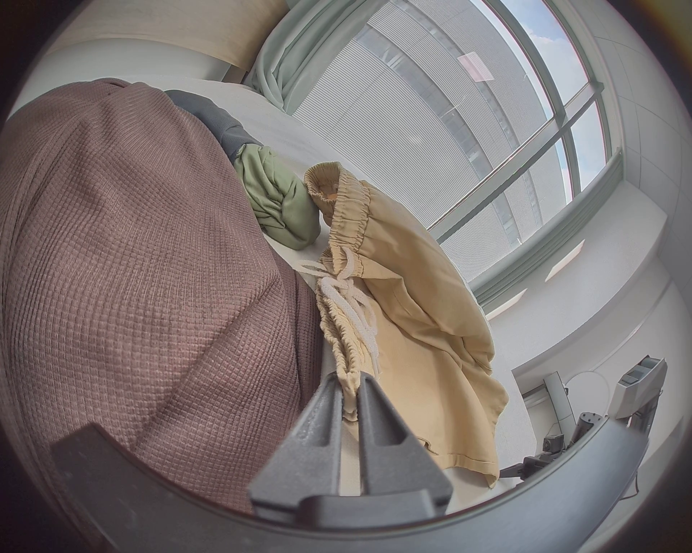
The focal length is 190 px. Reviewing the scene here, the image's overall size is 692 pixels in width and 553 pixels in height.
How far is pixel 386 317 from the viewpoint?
18.9 centimetres

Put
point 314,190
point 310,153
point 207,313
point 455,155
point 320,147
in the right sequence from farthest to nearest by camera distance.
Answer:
point 455,155 > point 320,147 > point 310,153 > point 314,190 > point 207,313

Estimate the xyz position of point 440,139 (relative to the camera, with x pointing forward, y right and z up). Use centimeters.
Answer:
(94.7, 60.8, 88.3)

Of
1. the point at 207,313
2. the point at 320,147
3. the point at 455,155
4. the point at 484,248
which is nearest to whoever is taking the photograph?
the point at 207,313

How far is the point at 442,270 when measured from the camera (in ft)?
0.49

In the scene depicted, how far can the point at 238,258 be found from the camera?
3.61 inches

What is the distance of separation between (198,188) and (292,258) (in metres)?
0.10

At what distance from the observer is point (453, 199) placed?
4.094 feet

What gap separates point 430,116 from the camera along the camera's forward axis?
0.85m

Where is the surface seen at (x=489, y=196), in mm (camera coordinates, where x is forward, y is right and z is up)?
(1083, 1043, 588)

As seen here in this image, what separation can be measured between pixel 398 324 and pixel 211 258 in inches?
6.90

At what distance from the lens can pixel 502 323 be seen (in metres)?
1.58

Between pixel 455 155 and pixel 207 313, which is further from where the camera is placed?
pixel 455 155

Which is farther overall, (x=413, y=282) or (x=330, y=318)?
(x=413, y=282)

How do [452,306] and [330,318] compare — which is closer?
[330,318]

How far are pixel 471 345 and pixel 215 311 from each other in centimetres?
26.8

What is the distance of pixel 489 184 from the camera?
1.09 meters

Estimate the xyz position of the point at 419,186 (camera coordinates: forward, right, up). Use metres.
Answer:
(1.181, 0.516, 0.633)

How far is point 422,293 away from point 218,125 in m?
0.25

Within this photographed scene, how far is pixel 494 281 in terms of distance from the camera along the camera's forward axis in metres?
1.53

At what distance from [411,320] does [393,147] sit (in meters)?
1.19

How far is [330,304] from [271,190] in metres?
0.12

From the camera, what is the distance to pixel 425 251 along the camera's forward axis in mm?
145
